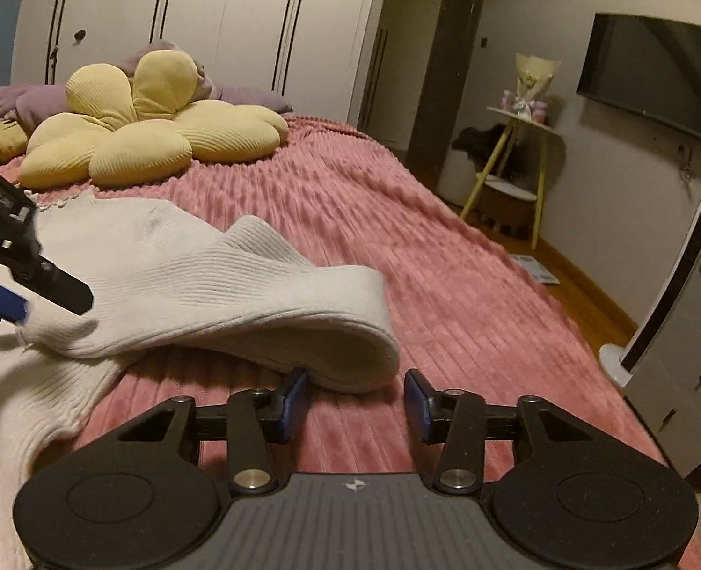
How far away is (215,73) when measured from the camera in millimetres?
1671

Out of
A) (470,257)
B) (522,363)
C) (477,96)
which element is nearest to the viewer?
(522,363)

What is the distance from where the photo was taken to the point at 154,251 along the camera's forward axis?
0.241 metres

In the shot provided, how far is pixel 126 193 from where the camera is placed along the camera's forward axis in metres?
0.347

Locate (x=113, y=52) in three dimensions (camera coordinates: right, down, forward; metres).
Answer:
(-1.441, -1.424, 1.386)

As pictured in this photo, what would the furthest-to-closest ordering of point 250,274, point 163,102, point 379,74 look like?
point 379,74, point 163,102, point 250,274

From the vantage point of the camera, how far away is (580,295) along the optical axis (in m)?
1.492

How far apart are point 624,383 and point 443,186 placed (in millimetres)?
1707

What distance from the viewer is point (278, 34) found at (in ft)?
5.319

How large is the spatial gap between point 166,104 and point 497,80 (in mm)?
2477

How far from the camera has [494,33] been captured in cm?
210.3

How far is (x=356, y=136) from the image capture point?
904 mm

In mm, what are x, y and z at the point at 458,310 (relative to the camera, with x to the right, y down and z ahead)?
(78, 18, 244)

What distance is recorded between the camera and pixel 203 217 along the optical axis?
30.4 cm

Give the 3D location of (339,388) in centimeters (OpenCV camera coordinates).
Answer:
(-0.5, 4.5, 14.8)

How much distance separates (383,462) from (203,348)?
4.23 inches

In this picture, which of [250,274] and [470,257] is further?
[470,257]

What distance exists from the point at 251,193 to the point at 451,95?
318.5cm

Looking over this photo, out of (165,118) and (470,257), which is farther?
(165,118)

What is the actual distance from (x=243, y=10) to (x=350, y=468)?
2.238 m

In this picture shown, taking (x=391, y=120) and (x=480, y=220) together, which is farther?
(x=391, y=120)

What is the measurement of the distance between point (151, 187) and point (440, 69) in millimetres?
3545

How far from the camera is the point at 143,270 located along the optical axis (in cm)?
19.3
